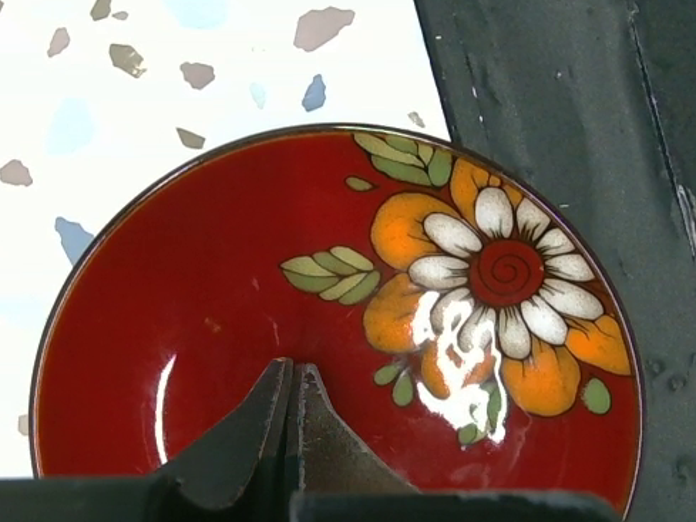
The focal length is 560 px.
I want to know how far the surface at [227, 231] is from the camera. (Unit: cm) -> About 14.4 centimeters.
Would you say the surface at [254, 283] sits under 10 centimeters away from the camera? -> No.
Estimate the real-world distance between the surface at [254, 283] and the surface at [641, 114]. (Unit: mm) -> About 129 millimeters.
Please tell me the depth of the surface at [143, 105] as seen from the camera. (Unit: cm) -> About 17.5 centimeters.
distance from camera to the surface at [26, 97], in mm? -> About 174 millimeters.
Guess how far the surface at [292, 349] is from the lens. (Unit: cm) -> About 15.0 centimeters.
